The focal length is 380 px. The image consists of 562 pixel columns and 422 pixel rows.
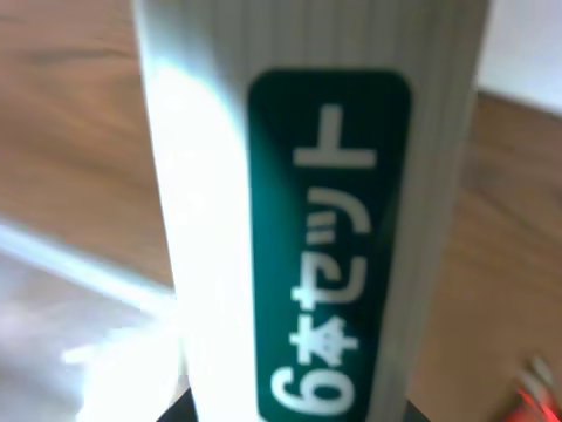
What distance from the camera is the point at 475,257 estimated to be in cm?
32.5

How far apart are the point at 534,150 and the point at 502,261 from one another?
10.4cm

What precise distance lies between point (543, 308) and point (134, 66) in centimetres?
42.6

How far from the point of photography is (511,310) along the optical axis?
0.319 meters

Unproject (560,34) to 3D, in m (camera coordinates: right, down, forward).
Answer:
(0.197, -0.124, 0.261)

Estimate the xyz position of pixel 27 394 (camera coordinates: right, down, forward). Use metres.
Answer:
(-0.219, 0.158, 0.329)

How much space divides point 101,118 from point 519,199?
0.384 metres

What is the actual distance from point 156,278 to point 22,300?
0.122 meters

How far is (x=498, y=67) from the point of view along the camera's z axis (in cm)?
30.9

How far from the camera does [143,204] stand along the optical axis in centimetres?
34.3

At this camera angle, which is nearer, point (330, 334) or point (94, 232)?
point (330, 334)

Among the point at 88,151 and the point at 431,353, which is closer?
the point at 431,353

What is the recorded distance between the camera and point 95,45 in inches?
14.22

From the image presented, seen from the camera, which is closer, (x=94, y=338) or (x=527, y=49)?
(x=527, y=49)

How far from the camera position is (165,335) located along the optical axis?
0.330m

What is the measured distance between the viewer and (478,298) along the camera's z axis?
0.321 meters

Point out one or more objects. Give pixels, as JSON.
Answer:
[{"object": "white pack", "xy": [314, 235]}]

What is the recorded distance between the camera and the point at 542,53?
0.278 m
